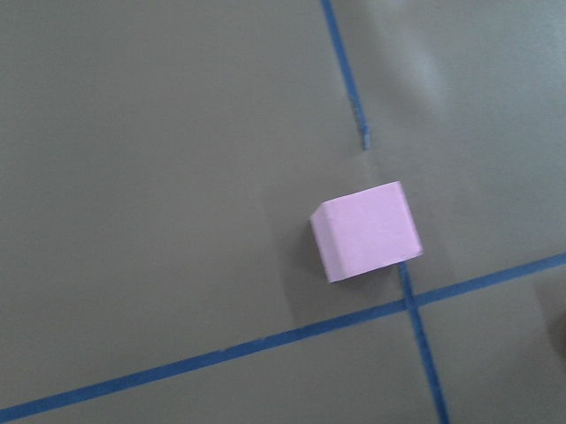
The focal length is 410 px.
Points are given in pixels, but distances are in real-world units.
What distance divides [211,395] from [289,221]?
157mm

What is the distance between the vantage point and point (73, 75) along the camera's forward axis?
0.38m

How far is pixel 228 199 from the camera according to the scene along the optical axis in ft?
1.20

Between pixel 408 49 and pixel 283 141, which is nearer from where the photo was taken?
pixel 283 141

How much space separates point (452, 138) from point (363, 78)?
10.6 centimetres

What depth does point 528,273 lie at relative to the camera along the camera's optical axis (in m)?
0.38

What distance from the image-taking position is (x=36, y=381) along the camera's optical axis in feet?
1.04

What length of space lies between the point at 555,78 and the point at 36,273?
21.01 inches

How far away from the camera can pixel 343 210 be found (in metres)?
0.31

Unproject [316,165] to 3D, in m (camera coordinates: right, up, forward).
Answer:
(0.030, 0.045, 0.382)

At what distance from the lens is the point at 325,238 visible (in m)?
0.33

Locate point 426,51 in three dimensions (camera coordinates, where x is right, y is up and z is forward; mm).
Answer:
(147, 167, 422)

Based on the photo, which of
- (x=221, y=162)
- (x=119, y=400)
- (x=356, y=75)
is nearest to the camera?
(x=119, y=400)

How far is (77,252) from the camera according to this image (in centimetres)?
34.3

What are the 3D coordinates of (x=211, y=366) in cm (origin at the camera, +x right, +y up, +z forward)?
(-5.8, -12.3, 33.4)

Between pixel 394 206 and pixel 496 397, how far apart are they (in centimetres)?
19.1

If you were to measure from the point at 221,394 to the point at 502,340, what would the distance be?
24.7cm

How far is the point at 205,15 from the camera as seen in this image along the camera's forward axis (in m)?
0.41

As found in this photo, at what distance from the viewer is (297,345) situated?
1.128 ft

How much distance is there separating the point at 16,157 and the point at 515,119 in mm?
472

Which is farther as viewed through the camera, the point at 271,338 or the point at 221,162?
the point at 221,162

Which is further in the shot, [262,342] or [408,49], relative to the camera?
[408,49]

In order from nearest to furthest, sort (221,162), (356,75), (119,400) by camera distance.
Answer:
(119,400) < (221,162) < (356,75)
